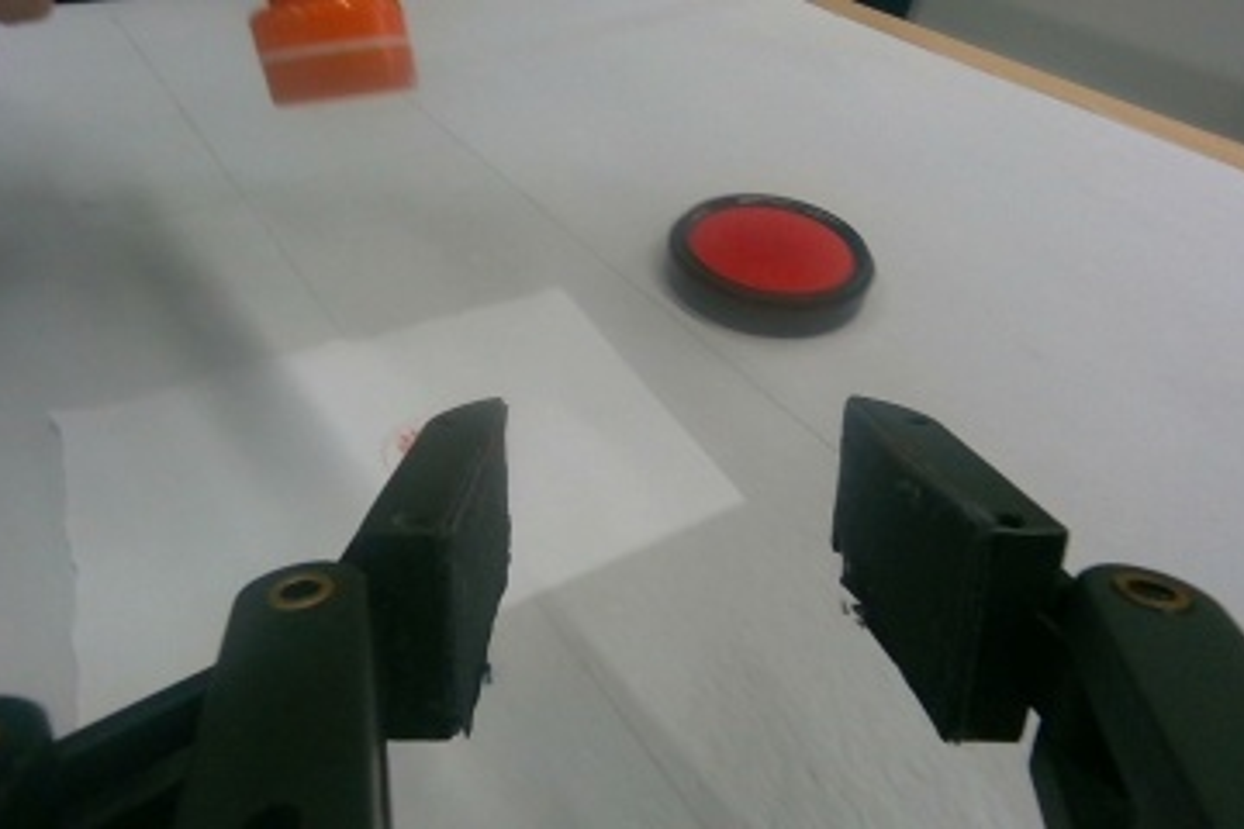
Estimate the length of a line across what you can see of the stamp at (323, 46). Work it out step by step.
Real size ≈ 2.5 cm
Endpoints: (260, 55), (408, 36)
Apparent size = √((408 - 260)² + (55 - 36)²) = 149 px
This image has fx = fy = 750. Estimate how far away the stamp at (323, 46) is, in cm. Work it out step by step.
Distance from the camera = focal length · real size / apparent size = 750 · 2.5 / 149 = 12.6 cm
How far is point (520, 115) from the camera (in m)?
0.341
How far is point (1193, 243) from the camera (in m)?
0.294
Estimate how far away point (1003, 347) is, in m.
0.241
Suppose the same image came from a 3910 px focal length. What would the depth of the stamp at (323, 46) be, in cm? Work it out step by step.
Distance from the camera = focal length · real size / apparent size = 3910 · 2.5 / 149 = 65.6 cm
